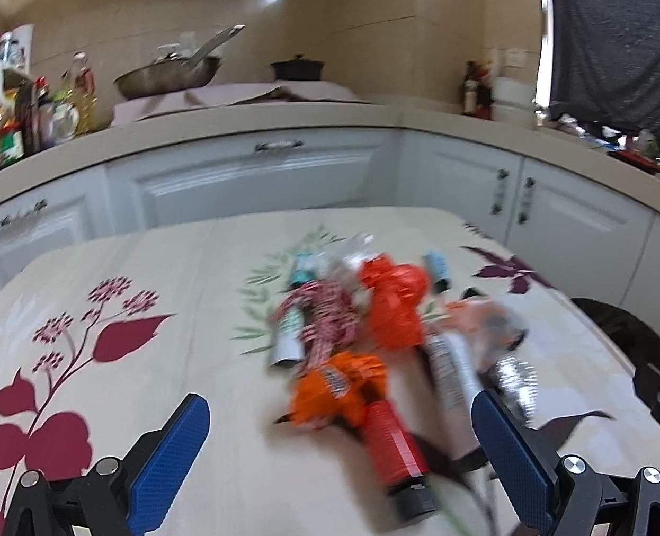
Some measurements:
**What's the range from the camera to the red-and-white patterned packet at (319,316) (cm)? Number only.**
24.3

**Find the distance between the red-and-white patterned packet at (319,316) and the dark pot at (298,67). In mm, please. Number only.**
984

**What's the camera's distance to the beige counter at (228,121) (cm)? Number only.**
63.0

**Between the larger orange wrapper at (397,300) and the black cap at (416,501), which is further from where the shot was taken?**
larger orange wrapper

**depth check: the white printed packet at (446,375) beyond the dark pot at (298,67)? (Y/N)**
N.

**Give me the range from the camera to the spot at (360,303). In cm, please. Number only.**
26.8

